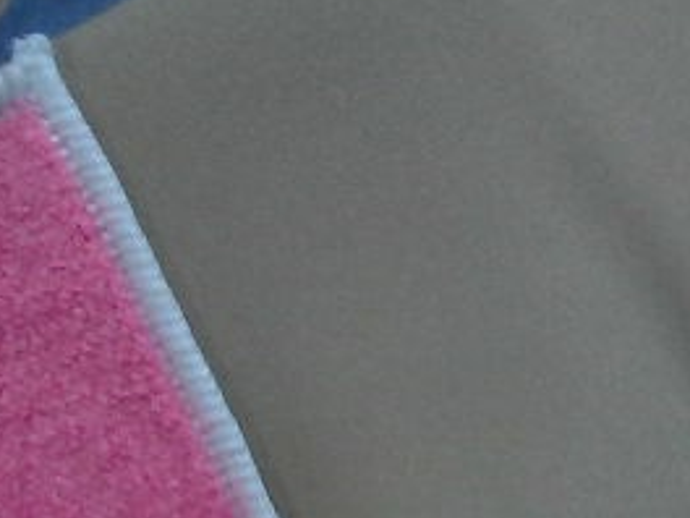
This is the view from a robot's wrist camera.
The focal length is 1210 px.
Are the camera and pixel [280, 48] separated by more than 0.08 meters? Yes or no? Yes
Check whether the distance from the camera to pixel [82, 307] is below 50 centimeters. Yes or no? Yes
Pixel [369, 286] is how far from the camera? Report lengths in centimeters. 20.0 centimeters
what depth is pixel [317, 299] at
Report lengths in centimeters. 20.0 centimeters
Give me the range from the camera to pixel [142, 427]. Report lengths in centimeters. 19.6 centimeters
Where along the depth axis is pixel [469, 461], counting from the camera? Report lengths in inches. 7.9 inches
